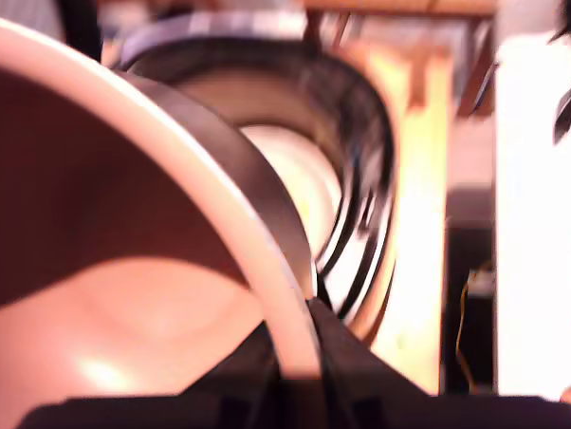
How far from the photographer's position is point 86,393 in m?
0.166

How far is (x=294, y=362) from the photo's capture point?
0.092 meters

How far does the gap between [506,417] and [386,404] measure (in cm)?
1.4

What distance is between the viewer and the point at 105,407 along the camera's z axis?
0.058 meters

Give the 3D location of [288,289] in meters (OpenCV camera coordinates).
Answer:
(0.001, 0.015, 0.087)

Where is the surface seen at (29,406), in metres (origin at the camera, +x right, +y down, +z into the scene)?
(-0.094, 0.071, 0.158)

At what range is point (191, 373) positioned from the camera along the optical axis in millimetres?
167

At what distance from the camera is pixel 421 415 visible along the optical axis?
54mm

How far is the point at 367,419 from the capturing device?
2.53 inches

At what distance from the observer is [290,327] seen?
0.295ft

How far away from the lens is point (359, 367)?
3.48 inches

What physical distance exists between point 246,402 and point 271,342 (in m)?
0.025

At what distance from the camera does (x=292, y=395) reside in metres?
0.094

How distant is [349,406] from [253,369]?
0.022 metres

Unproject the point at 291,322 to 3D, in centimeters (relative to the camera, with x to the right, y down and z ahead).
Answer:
(0.1, 2.2, 8.9)
